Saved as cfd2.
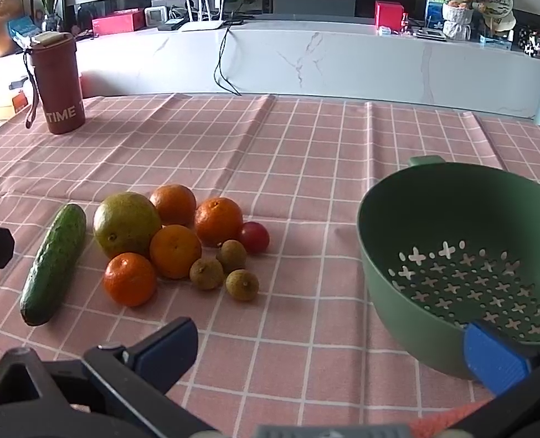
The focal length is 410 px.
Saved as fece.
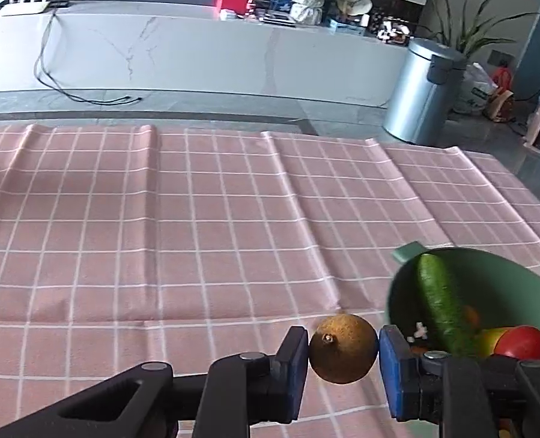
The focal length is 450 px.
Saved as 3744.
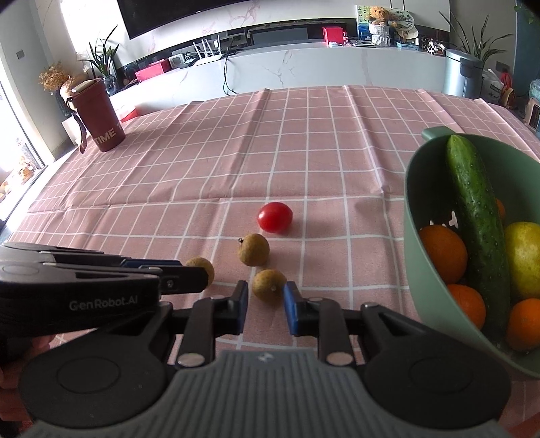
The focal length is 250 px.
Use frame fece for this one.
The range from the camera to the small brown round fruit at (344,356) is 143 millimetres.
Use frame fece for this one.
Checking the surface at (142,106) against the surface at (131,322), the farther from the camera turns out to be the surface at (142,106).
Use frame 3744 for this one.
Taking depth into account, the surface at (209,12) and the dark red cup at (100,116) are 1573 millimetres apart.
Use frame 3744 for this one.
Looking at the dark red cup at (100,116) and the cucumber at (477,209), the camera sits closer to the cucumber.
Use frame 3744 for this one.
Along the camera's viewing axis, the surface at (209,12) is 1288 millimetres out.
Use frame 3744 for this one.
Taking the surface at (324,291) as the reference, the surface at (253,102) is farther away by 263 millimetres.
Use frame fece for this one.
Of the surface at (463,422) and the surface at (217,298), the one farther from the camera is the surface at (217,298).
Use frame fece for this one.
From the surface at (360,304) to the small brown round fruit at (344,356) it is 277 millimetres.
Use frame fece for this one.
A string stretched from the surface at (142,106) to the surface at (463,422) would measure 1685 millimetres.
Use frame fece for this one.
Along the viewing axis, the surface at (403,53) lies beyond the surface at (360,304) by 1459 millimetres.
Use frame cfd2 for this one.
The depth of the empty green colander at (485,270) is 339 millimetres.
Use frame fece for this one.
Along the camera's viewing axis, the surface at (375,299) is 421 millimetres out.
